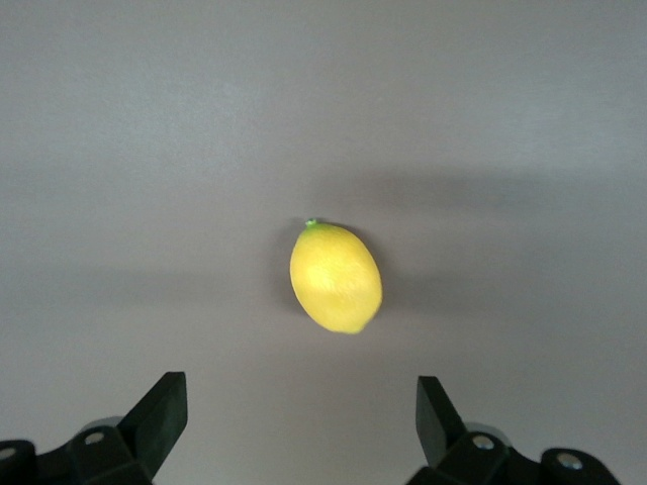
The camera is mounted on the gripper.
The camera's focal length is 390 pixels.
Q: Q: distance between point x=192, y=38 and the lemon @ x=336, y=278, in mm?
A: approximately 216 mm
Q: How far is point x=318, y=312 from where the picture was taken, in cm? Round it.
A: approximately 30 cm
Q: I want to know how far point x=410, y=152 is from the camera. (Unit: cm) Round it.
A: approximately 33 cm
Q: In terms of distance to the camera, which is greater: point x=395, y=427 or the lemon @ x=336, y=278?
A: point x=395, y=427
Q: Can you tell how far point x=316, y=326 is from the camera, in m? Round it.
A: approximately 0.36 m
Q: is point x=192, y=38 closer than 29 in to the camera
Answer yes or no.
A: yes
